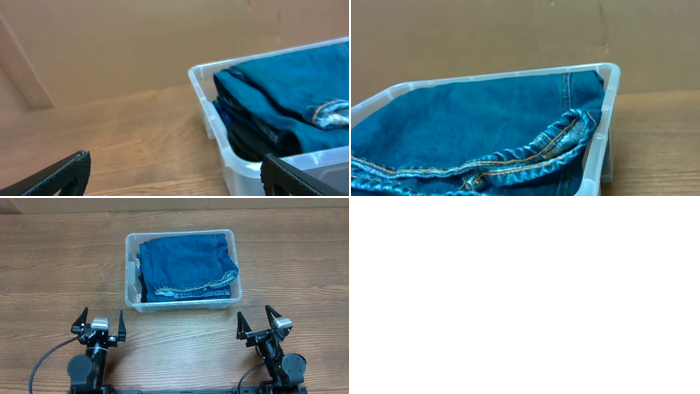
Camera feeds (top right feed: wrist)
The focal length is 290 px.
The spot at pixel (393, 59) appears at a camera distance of 0.820 metres.
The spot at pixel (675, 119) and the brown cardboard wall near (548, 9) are 0.333 metres apart.
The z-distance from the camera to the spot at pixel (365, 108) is 0.472 metres.
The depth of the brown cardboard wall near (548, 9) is 0.607 metres.
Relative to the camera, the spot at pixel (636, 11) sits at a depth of 0.543 metres.
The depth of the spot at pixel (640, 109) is 0.528 metres.
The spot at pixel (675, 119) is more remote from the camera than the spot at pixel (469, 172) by 0.204 metres.
